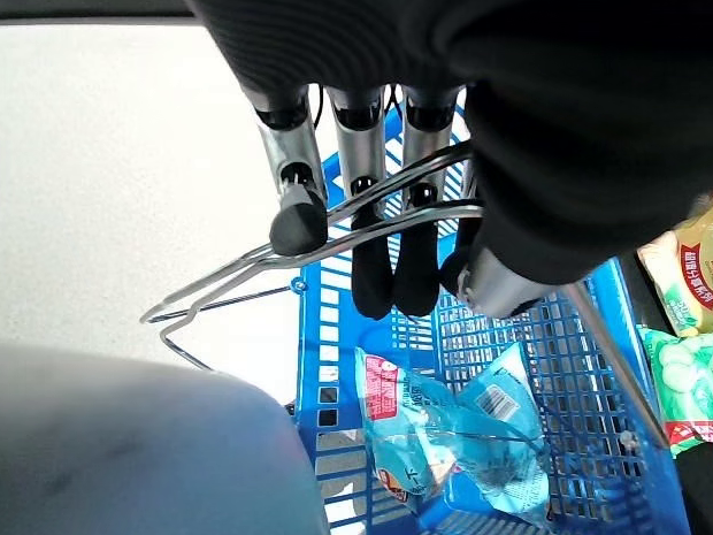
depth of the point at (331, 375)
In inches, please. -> Depth: 13.8 inches.
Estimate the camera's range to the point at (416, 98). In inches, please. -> Somewhere near 4.5 inches.
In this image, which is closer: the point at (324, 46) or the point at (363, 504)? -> I'd say the point at (324, 46).
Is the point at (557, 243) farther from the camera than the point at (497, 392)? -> no
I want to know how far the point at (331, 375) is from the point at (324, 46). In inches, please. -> Just about 12.6 inches.
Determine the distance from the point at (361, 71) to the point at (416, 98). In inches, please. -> ~1.8 inches
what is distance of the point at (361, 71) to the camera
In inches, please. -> I'd say 2.9 inches.
